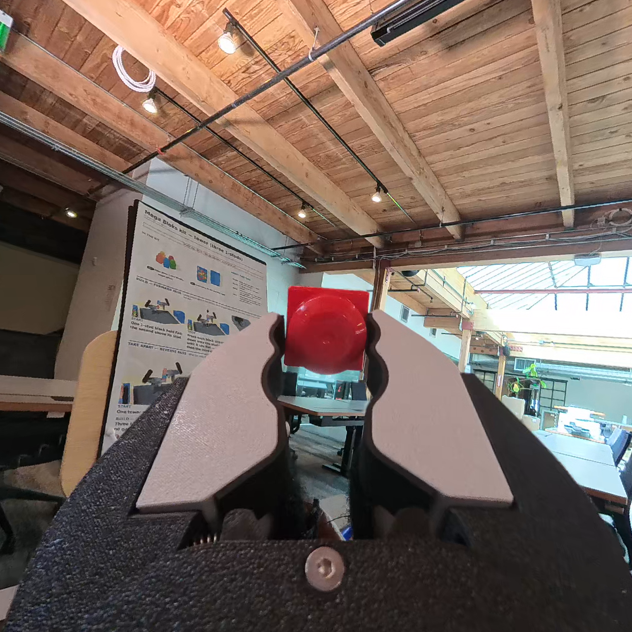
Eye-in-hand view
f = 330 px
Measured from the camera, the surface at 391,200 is 4.52 meters away.
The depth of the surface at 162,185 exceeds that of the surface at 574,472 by 2.86 meters.
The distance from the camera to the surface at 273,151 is 3.63 meters.
